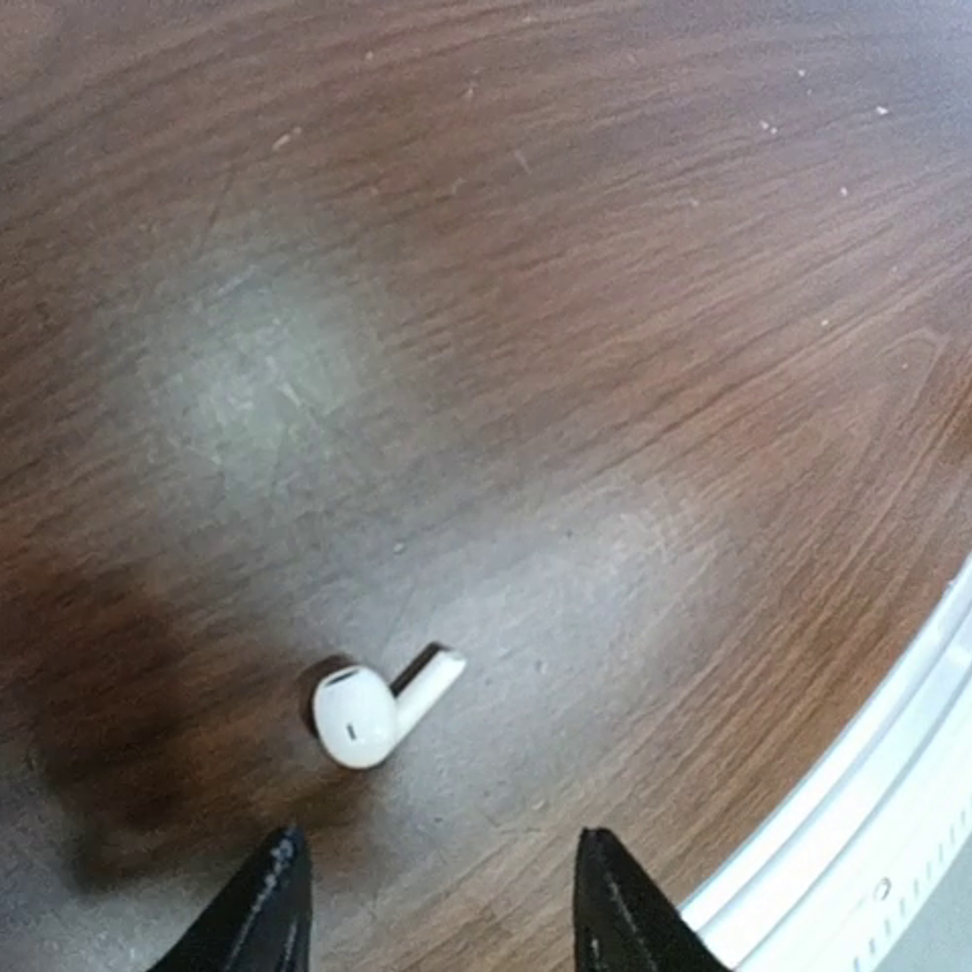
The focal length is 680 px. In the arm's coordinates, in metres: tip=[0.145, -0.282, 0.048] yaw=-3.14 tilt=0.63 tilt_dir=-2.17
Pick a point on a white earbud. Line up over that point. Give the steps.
White earbud: at (362, 719)
Going straight down, the gripper lands at: (368, 787)
Error right in the image ≈ -0.002 m
Error up in the image ≈ 0.015 m
Image right, in the arm's axes = (cos(yaw), sin(yaw)) = (cos(-3.14), sin(-3.14)) = (-1.000, -0.002)
Image up, in the arm's axes = (-sin(yaw), cos(yaw)) = (0.002, -1.000)
Move = error right * image right + error up * image up = -0.002 * (-1.000, -0.002) + 0.015 * (0.002, -1.000) = (0.002, -0.015) m
Target = tip + move = (0.145, -0.282) + (0.002, -0.015) = (0.147, -0.297) m
Distance to move = sqrt(0.002^2 + (-0.015)^2) = 0.015 m
Lined up to begin with (within 0.02 m)? 0.015 < 0.02, so yes
